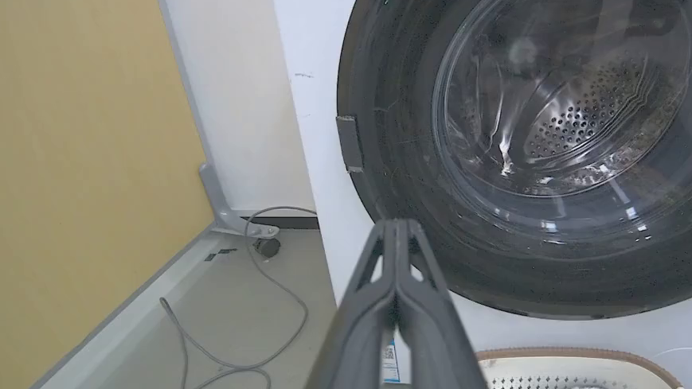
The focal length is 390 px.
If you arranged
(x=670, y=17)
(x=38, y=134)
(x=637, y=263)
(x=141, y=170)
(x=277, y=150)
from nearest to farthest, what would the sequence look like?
(x=670, y=17) → (x=637, y=263) → (x=38, y=134) → (x=141, y=170) → (x=277, y=150)

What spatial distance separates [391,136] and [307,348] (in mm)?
550

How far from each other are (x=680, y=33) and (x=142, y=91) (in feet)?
3.28

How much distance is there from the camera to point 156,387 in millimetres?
795

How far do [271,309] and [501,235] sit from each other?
63.6cm

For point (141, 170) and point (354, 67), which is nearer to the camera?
point (354, 67)

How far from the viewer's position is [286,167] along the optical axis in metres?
1.15

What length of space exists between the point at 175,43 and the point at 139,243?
0.50m

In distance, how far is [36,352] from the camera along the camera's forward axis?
751mm

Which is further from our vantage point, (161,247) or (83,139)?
(161,247)

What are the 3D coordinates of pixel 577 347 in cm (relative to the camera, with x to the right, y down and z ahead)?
(32.7, 21.9, 50.4)

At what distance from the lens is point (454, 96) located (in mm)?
426

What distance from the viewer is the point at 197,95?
1.11m

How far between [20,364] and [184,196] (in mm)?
491

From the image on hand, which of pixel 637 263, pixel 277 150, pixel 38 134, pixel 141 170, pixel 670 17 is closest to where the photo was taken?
pixel 670 17

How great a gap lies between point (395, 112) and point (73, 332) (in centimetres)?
79.4

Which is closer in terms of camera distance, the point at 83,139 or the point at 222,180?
the point at 83,139

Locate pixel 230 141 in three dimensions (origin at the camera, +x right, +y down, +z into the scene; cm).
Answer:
(-31.8, -14.8, 115.8)

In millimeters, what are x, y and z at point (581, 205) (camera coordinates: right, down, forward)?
(298, 14, 457)

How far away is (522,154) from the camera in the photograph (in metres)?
0.45

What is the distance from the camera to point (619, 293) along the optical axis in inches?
16.12

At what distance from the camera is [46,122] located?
2.491 feet

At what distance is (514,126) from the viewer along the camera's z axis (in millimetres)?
442
